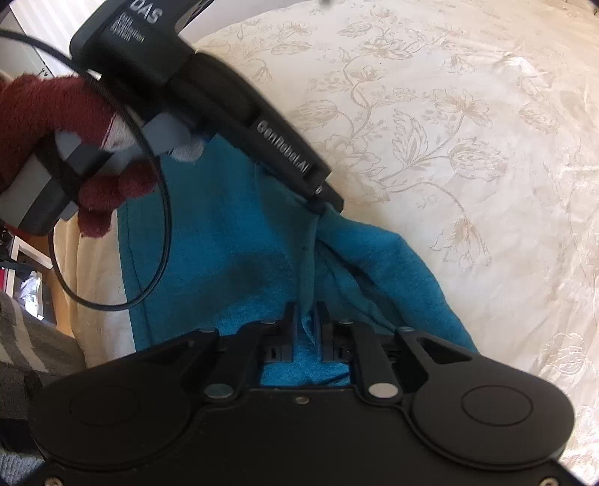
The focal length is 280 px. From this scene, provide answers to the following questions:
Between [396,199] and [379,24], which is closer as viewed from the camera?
[396,199]

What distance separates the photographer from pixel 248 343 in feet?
0.26

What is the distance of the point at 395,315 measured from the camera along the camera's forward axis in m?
0.16

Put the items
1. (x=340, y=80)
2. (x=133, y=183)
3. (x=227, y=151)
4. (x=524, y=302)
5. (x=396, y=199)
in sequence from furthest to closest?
(x=340, y=80), (x=227, y=151), (x=396, y=199), (x=524, y=302), (x=133, y=183)

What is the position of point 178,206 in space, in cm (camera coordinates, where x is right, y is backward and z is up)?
(-11.4, -23.6, 3.7)

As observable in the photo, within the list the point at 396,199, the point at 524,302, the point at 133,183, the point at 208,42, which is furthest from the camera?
the point at 208,42

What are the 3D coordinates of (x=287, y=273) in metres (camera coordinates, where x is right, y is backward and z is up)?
(-0.010, -0.181, -0.017)

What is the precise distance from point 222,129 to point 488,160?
0.747ft

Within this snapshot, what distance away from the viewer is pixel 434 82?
0.26 meters

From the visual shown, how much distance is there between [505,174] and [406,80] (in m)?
0.17

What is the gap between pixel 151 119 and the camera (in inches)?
4.12

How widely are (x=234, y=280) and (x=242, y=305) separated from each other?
0.02m

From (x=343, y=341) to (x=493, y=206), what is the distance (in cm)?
17.9

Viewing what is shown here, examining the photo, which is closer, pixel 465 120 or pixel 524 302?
pixel 524 302

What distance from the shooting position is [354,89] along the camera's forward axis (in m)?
0.28

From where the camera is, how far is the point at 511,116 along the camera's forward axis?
0.22 m

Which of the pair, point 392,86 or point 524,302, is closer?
point 524,302

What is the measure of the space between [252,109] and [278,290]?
0.365ft

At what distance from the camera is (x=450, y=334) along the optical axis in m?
0.13

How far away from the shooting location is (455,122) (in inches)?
9.10

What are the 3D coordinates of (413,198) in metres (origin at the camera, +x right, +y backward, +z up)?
(0.088, -0.207, 0.038)

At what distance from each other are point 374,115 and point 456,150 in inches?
3.52

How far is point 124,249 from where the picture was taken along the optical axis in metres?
0.22
